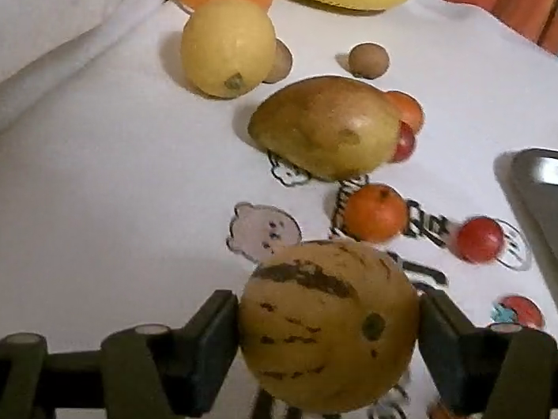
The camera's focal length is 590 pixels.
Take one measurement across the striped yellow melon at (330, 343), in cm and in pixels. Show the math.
Physical span ≈ 4.5 cm
Edges: (324, 241), (335, 413)
Span in the image = √((335 - 324)² + (413 - 241)²) = 172 px
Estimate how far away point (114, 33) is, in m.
0.347
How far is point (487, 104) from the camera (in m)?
0.458
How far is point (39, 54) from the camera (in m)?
0.241
